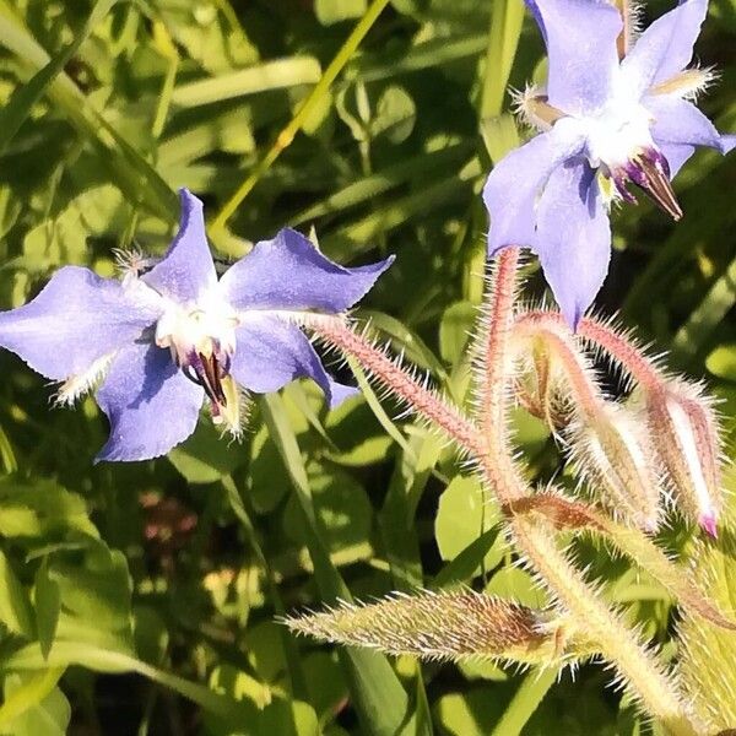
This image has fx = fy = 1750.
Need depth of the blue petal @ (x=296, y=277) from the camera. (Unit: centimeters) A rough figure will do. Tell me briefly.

The blue petal @ (x=296, y=277) lies at roughly 13cm from the camera.

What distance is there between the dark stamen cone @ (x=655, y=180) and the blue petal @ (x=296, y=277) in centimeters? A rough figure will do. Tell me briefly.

The real-world distance between the dark stamen cone @ (x=655, y=180) and the blue petal @ (x=296, y=277) is approximately 3cm.

